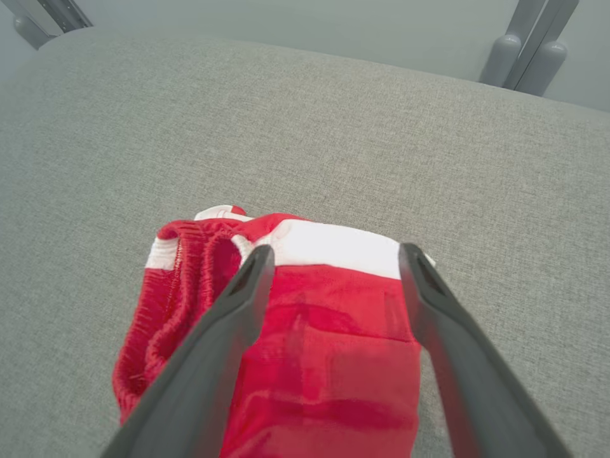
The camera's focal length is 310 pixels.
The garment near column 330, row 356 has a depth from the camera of 153 mm.
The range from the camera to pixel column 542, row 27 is 423 mm.
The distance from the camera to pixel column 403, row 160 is 240 mm.
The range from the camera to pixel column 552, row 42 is 434 mm.
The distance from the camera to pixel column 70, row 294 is 237 mm.
